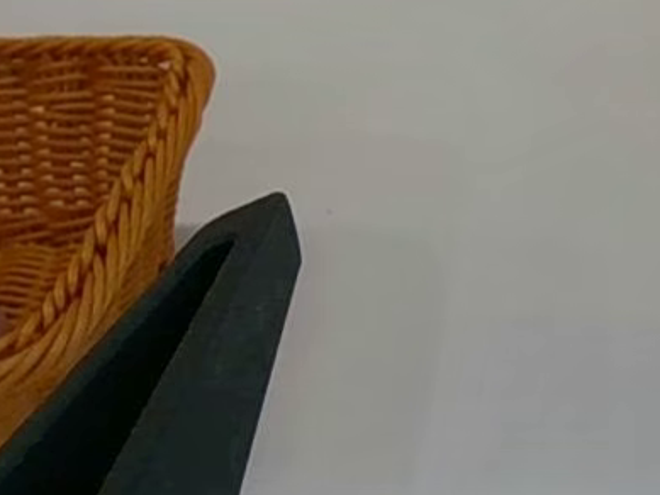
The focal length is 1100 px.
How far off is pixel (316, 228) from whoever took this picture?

about 48.9 centimetres

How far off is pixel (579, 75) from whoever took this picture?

about 54.8 centimetres

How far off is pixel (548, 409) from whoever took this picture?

about 37.9 centimetres

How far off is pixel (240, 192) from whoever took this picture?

about 52.0 centimetres

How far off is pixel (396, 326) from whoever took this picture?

about 43.0 centimetres

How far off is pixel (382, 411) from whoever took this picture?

about 39.7 centimetres

